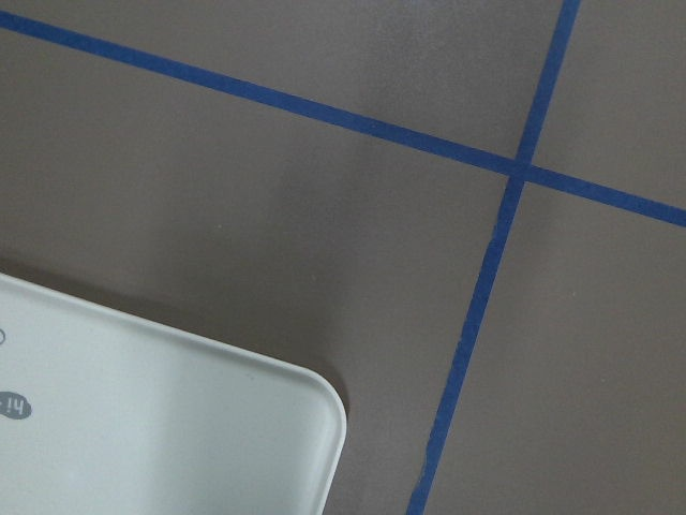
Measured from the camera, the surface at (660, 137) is 295 millimetres away.
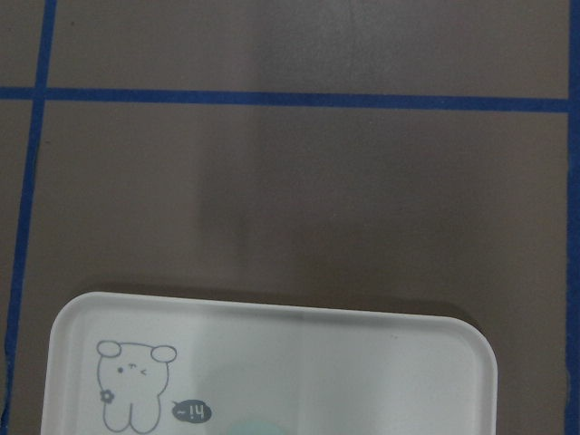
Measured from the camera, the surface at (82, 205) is 320 millimetres away.
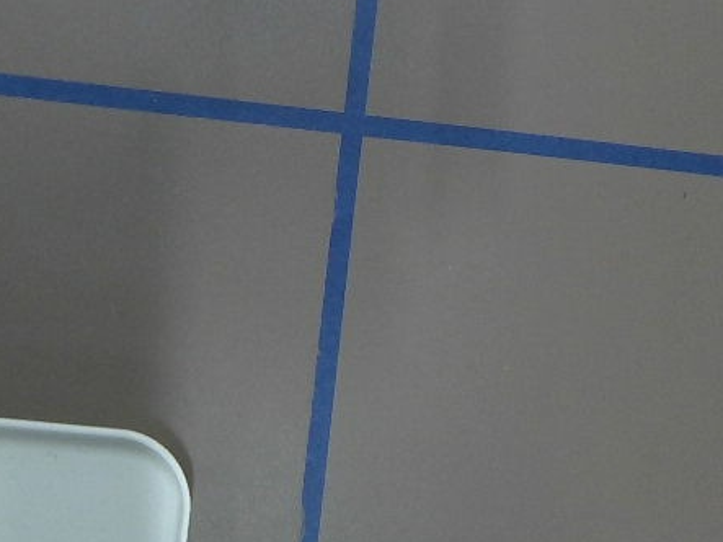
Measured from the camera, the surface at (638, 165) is 365 millimetres away.
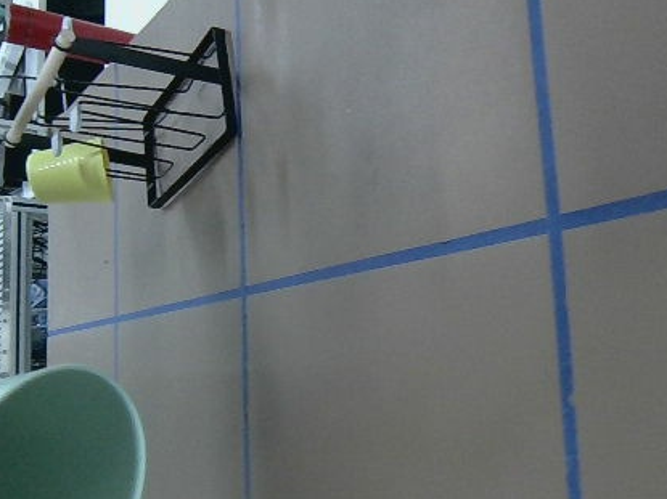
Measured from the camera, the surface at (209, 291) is 807 millimetres away.
